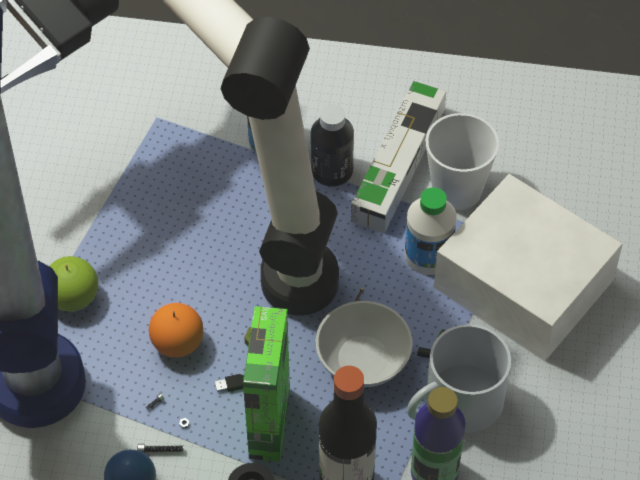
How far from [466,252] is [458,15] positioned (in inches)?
48.03

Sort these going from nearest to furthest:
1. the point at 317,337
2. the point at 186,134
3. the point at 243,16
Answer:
1. the point at 243,16
2. the point at 317,337
3. the point at 186,134

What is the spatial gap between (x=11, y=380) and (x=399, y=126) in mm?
574

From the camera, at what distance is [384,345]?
6.619 ft

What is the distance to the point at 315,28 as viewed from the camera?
123.17 inches

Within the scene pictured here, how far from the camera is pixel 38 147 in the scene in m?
2.19

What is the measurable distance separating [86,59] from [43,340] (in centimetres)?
55.6

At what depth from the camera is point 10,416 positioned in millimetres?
1946

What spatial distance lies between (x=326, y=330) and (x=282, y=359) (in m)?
0.17

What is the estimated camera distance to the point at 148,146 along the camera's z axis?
86.05 inches

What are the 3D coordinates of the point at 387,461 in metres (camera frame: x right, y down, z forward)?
(0.075, 0.245, 1.939)

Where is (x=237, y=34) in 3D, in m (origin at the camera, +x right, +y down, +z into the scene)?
(-0.083, -0.207, 1.767)

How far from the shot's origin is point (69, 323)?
6.695 ft

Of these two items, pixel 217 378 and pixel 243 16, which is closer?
pixel 243 16

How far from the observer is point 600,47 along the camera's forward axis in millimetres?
3102

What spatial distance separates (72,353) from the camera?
6.487ft

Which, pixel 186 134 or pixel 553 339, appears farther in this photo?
pixel 186 134

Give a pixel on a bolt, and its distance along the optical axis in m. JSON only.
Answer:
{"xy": [159, 448], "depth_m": 1.941}

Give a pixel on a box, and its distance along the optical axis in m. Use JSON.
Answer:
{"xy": [397, 157], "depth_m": 2.127}
